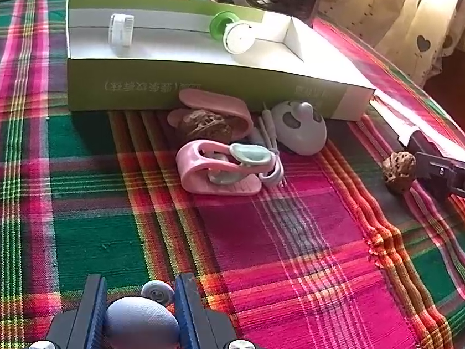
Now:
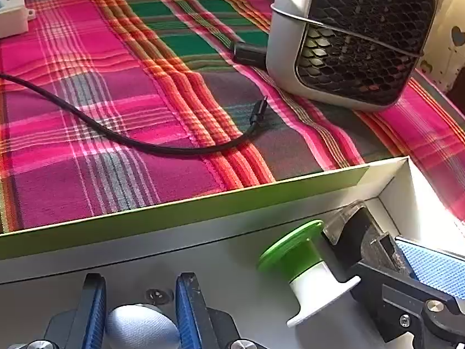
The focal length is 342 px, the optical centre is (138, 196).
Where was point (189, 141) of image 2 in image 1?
hidden
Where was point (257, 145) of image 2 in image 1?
hidden
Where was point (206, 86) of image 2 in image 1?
hidden
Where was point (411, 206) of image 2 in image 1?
[300, 39]
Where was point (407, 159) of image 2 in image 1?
[296, 20]
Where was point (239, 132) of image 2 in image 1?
hidden
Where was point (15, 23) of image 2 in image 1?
out of view
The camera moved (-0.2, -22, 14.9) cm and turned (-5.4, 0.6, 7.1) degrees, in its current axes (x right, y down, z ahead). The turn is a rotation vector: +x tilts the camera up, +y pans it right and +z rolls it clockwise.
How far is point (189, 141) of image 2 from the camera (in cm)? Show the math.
Match in image 1: hidden, so can't triangulate
Depth by eye ≈ 18.4 cm
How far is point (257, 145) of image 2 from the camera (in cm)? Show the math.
Match in image 1: hidden, so can't triangulate
Depth by eye ≈ 18.4 cm
